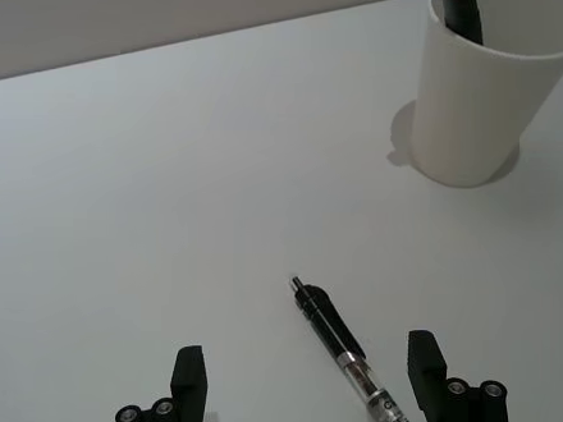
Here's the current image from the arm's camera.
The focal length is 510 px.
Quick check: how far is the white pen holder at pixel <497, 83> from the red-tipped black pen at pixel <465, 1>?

4.7 cm

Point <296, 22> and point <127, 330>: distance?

They're about 32.1 cm apart.

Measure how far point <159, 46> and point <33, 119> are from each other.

It comes to 13.8 cm.

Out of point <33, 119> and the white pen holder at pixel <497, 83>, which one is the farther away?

Point <33, 119>, by depth.

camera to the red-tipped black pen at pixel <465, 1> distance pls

The depth is 23.8 cm.

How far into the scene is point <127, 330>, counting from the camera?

Somewhere near 27.4 cm.

